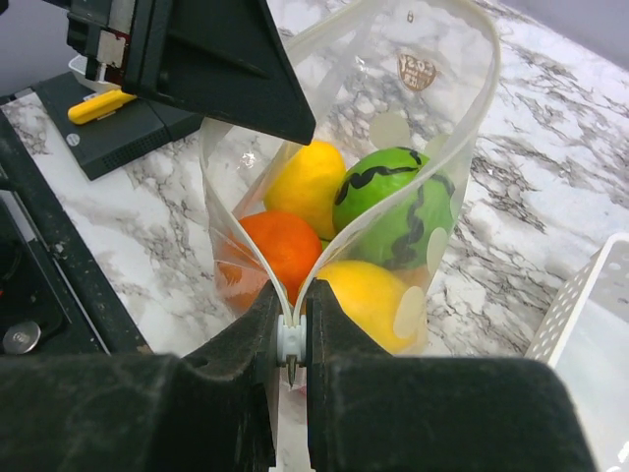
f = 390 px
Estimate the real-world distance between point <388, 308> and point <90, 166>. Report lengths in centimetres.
Around 36.8 centimetres.
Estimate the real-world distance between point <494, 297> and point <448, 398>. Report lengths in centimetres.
Around 37.5 centimetres.
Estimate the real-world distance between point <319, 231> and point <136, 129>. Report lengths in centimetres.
Around 28.8 centimetres.
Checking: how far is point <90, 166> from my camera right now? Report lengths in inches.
Around 16.2 inches.
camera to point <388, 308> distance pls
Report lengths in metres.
Around 0.204 metres.
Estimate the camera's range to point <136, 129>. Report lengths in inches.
Around 17.0 inches.
